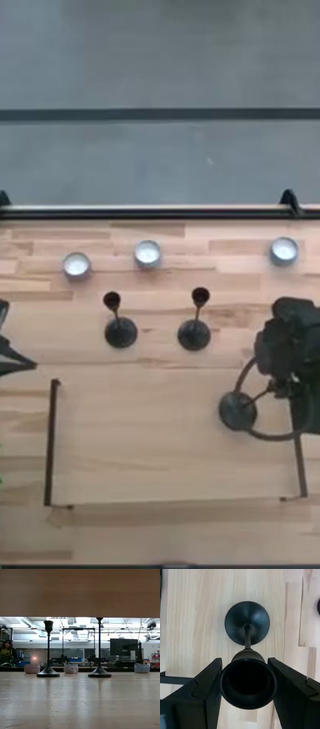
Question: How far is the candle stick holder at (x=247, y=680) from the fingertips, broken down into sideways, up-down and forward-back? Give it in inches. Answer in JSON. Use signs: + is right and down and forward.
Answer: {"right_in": -0.1, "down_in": 0.1, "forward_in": -0.5}

